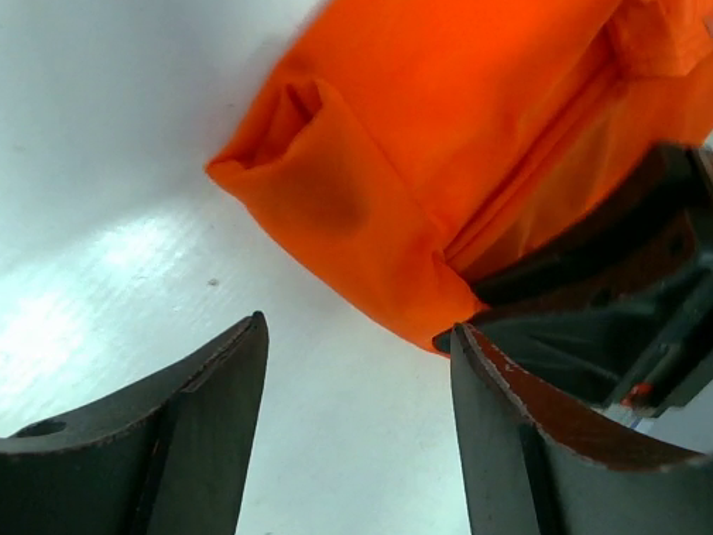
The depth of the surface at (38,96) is 0.16 metres.
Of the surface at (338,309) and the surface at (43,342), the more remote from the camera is the surface at (338,309).
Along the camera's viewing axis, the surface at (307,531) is 0.29 metres out.
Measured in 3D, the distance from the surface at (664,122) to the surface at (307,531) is 0.29 metres.
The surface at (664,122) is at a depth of 0.28 metres.
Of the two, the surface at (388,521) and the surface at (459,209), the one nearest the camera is the surface at (459,209).
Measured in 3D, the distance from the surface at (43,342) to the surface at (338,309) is 0.11 metres.
